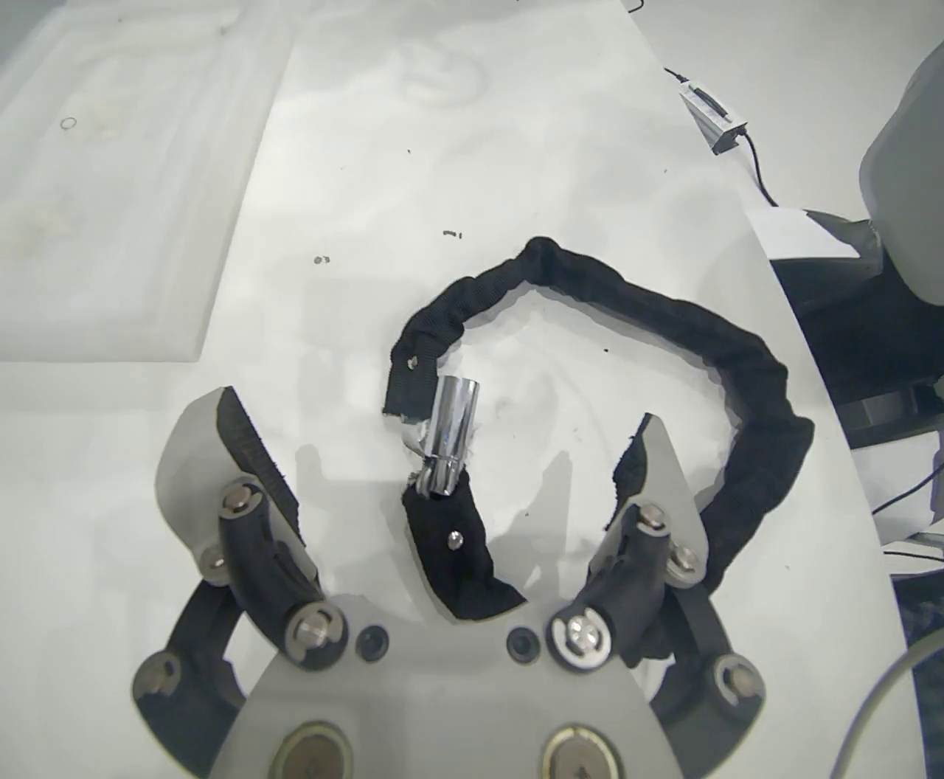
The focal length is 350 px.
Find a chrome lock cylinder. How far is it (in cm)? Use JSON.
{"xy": [451, 431], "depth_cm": 14.6}
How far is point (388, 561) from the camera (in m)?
0.160
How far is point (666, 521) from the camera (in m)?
0.081
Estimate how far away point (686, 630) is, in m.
0.069
